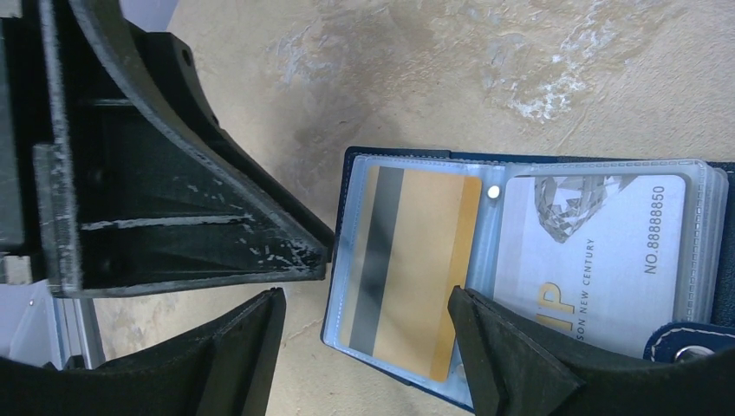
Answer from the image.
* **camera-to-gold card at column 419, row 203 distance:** 16.4 cm
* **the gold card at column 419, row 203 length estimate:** 8.5 cm
